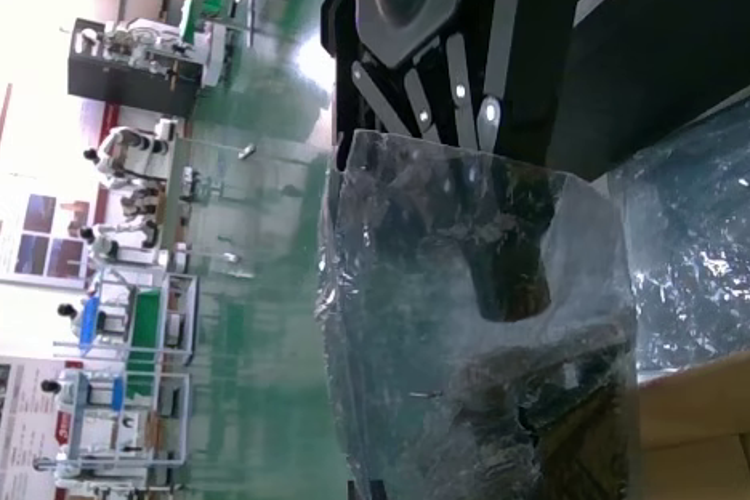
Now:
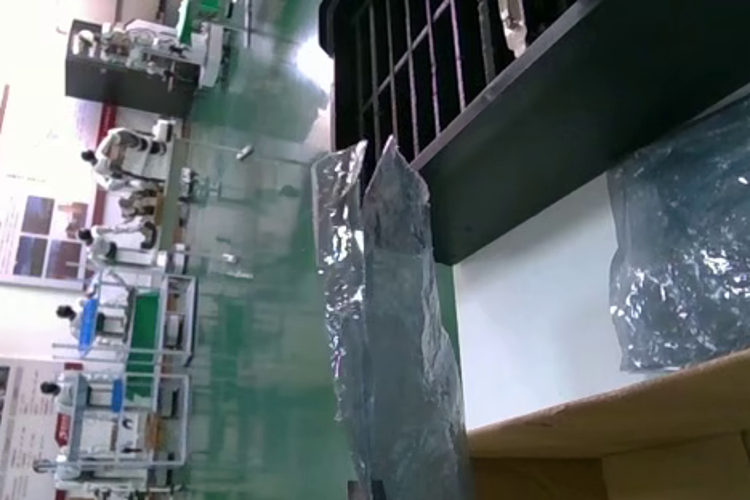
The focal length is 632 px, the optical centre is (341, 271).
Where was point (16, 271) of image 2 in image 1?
[18, 269]
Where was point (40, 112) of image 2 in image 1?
[43, 111]
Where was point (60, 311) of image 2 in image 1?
[61, 310]
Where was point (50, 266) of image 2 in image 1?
[51, 265]
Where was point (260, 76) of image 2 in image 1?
[262, 75]
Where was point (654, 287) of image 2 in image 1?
[654, 289]
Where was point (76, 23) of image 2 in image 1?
[79, 22]
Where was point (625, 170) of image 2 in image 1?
[626, 171]
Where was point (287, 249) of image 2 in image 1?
[289, 248]
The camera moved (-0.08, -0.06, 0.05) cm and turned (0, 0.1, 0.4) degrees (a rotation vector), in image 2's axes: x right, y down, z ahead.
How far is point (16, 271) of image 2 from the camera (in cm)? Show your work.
In image 1: (18, 269)
Lens distortion: small
Without the rotation = (18, 269) rotated by (0, -0.1, -0.4) degrees = (17, 271)
Parallax in x = 17 - 16 = 1 px, too small to triangulate
Estimated depth ~ 673.5 cm
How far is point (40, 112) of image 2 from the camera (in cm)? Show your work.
In image 1: (43, 111)
Lens distortion: small
Without the rotation = (43, 111) rotated by (0, -0.1, -0.4) degrees = (41, 113)
Parallax in x = 41 - 40 = 1 px, too small to triangulate
Estimated depth ~ 721.2 cm
